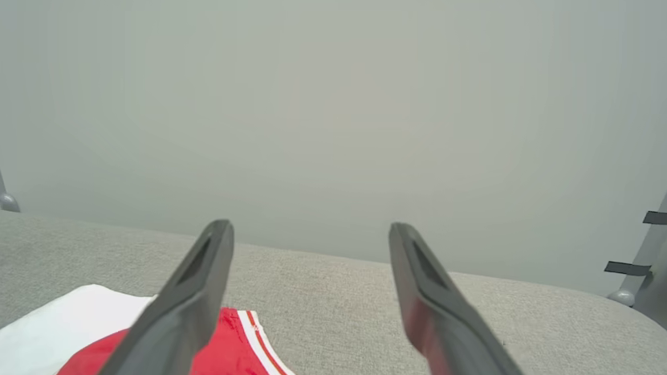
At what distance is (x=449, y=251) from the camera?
2.244 feet

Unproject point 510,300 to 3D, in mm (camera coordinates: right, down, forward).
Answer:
(185, 120, 426)

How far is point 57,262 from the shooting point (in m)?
0.379

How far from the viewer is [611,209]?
0.623 metres

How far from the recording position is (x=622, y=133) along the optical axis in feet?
1.892

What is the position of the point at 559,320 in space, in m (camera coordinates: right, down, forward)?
(0.222, 0.132, 0.401)

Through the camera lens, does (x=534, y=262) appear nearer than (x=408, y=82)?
No

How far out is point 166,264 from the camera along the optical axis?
404 millimetres

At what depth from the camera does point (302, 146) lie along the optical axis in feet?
2.106

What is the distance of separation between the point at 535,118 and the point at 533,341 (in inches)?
13.31

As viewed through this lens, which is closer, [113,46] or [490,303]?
[490,303]

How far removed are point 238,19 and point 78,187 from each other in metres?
0.472

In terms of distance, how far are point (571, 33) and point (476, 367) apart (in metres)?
0.590

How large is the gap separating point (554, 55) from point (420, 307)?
22.54 inches

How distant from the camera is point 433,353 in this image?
78 mm

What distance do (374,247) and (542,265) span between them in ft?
0.903

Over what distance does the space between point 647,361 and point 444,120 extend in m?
0.365

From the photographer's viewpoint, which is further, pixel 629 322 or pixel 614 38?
pixel 614 38

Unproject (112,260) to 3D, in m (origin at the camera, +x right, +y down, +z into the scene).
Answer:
(-0.236, 0.079, 0.398)

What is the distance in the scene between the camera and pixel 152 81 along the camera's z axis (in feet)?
2.055

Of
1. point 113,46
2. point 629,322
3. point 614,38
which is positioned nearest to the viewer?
point 629,322

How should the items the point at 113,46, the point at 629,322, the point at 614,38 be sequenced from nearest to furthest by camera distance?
1. the point at 629,322
2. the point at 614,38
3. the point at 113,46

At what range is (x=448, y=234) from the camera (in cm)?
67.3
